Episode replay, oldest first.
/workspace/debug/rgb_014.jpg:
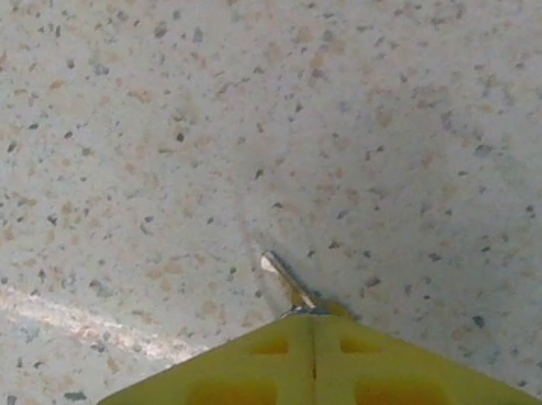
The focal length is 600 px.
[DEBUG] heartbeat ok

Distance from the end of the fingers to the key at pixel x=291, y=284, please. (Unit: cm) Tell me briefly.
That's about 5.1 centimeters.
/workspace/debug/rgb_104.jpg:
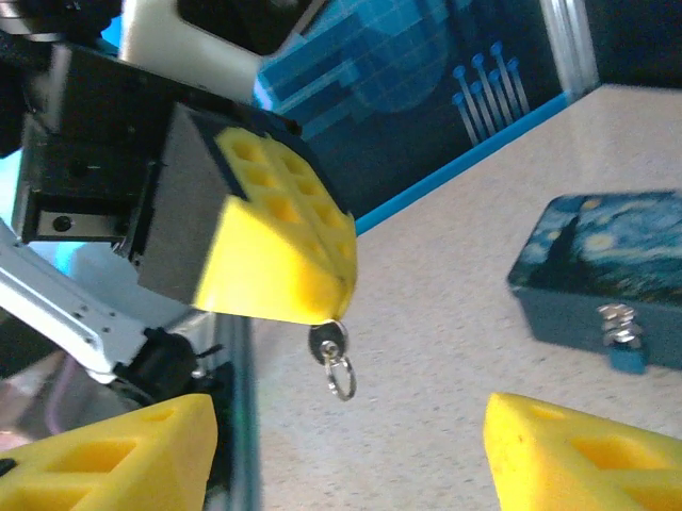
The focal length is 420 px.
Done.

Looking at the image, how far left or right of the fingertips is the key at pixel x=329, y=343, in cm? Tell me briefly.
Around 0.5 centimeters to the left.
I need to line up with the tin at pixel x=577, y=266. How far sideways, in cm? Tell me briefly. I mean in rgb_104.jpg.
It's 18.6 centimeters to the right.
